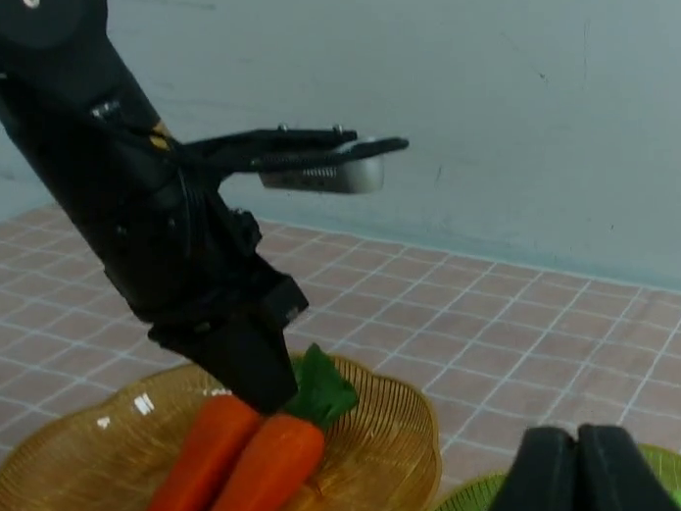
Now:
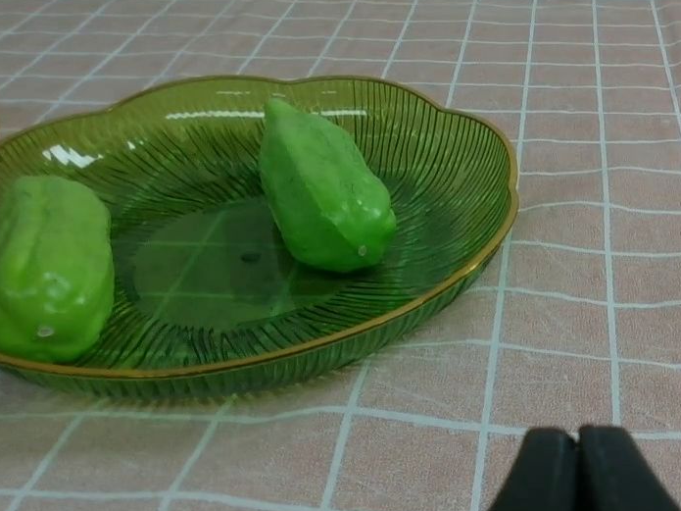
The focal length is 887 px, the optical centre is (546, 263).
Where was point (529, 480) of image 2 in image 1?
on the gripper
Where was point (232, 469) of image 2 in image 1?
out of view
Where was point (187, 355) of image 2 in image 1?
out of view
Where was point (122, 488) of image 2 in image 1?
out of view
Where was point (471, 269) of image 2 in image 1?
out of view
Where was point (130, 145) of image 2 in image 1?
hidden
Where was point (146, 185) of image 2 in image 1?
out of view
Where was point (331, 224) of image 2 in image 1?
out of view
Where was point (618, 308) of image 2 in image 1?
out of view
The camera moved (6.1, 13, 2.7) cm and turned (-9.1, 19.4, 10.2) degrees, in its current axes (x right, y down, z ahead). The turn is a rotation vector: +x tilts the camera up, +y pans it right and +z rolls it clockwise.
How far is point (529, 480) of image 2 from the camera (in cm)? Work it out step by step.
Same point in image 1: it moves with the camera, so can't triangulate
Depth ~ 9.8 cm
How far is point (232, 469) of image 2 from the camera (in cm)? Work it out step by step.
Same point in image 1: out of view, so can't triangulate
Depth ~ 31.3 cm
